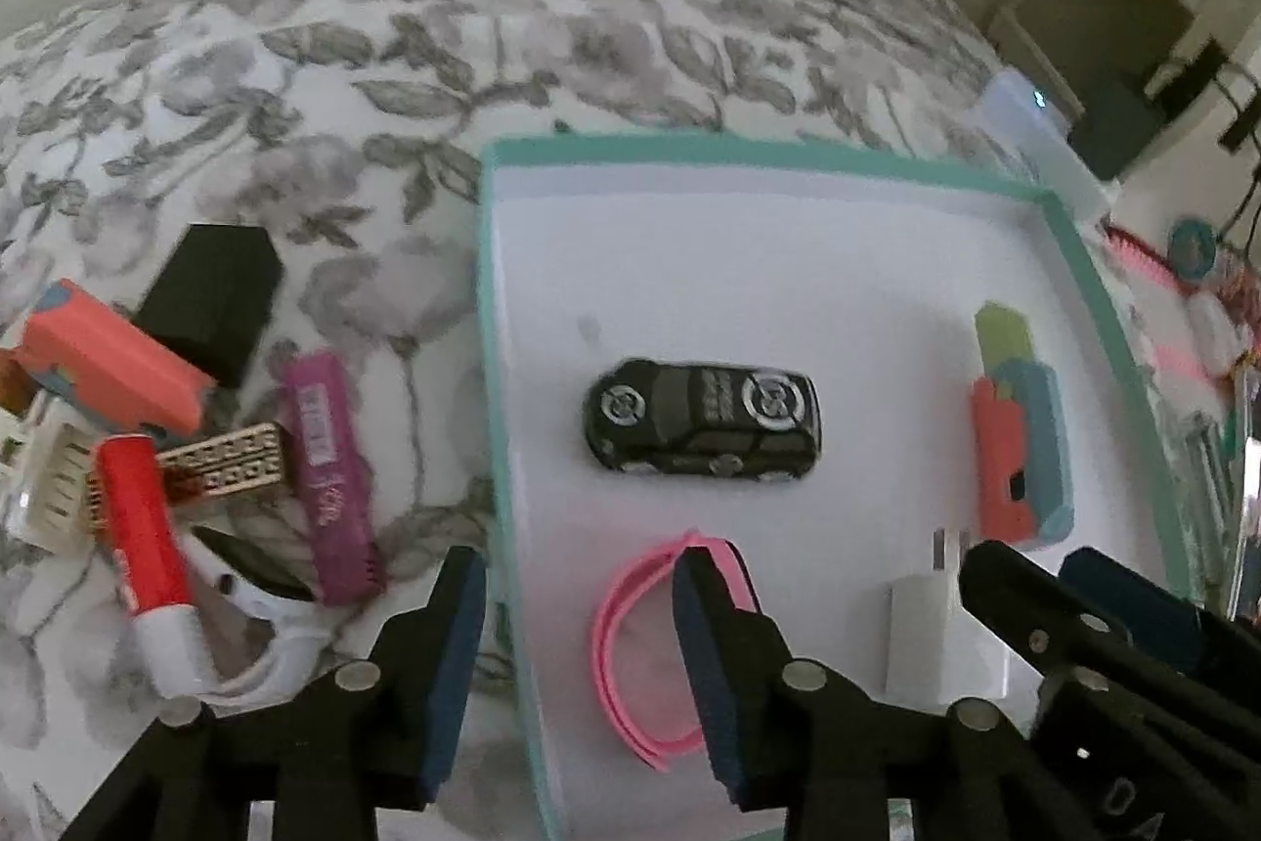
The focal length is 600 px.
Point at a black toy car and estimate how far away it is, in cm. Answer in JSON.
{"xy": [703, 428], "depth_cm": 16.4}
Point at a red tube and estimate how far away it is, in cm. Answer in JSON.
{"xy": [137, 532], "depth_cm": 12.6}
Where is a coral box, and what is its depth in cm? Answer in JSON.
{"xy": [118, 365], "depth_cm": 14.2}
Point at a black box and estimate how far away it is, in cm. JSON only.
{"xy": [216, 306], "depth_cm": 16.7}
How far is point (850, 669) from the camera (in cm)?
16.5
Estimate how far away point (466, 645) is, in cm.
9.7
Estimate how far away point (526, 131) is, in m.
0.237
